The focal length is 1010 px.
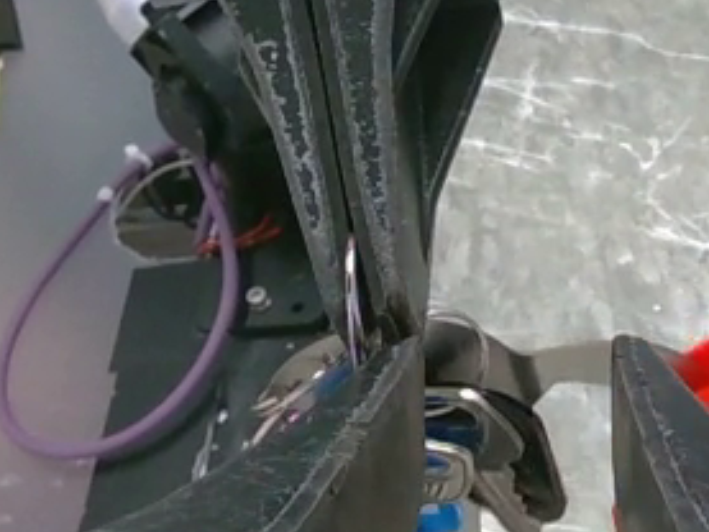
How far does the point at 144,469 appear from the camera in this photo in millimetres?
510

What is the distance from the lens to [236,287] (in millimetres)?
545

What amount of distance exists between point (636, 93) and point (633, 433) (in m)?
0.49

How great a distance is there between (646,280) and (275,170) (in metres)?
0.20

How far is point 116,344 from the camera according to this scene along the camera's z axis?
56.1cm

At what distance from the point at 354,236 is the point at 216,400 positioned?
0.39 meters

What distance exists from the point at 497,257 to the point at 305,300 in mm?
102

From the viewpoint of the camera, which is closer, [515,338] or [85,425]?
[515,338]

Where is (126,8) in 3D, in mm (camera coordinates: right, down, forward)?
(-99, -115, 471)

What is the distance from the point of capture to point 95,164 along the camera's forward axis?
64.7 centimetres

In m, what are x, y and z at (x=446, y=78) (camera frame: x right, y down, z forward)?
(0.017, -0.034, 0.181)

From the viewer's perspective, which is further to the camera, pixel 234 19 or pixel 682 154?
pixel 682 154

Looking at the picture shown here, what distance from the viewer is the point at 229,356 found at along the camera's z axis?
0.54 meters

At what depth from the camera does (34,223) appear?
2.072ft

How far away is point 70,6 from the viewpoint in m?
0.75

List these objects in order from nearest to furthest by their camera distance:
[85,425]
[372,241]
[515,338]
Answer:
[372,241] < [515,338] < [85,425]

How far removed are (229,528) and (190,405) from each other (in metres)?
0.45

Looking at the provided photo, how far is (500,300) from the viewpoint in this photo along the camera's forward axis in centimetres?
51.6

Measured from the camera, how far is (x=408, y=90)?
15.8 cm

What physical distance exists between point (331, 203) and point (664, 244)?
1.301 feet

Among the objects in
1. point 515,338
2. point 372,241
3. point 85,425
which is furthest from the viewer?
point 85,425

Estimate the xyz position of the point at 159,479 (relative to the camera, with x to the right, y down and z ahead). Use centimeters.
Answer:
(-8.9, 10.1, 50.5)

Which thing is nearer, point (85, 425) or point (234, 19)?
point (234, 19)
